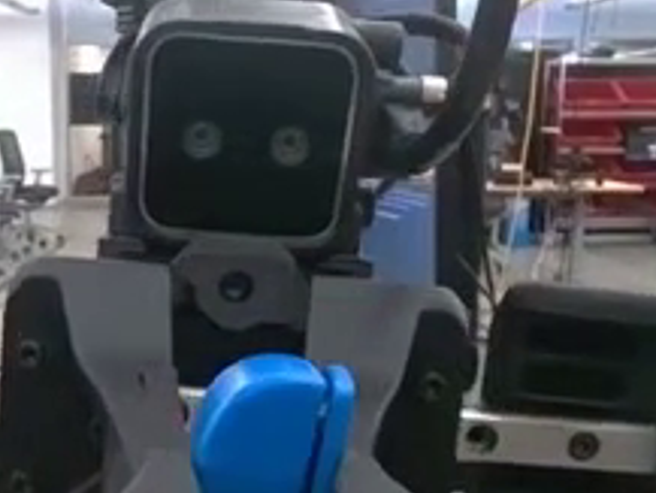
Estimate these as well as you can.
Checking: how far is the point at 340,228 from my camera right now?
1. 0.46 m 2. 0.21 m

2.

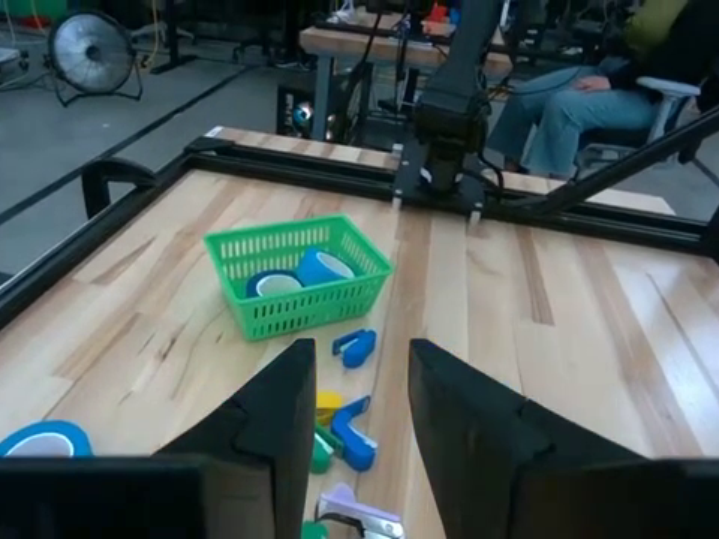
Checking: how far is the point at 23,352 from my camera right now?
1. 0.38 m 2. 0.20 m

1.

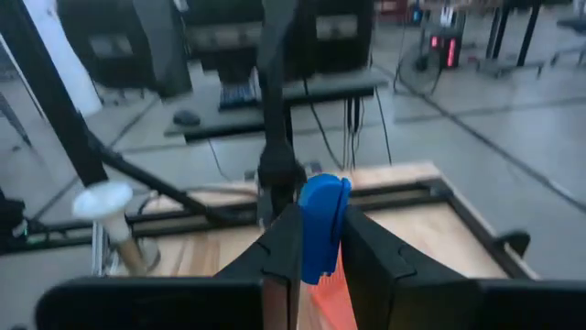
Checking: how far is the point at 517,45 from my camera right now?
1. 7.42 m 2. 18.64 m 3. 11.76 m 4. 4.69 m

4.

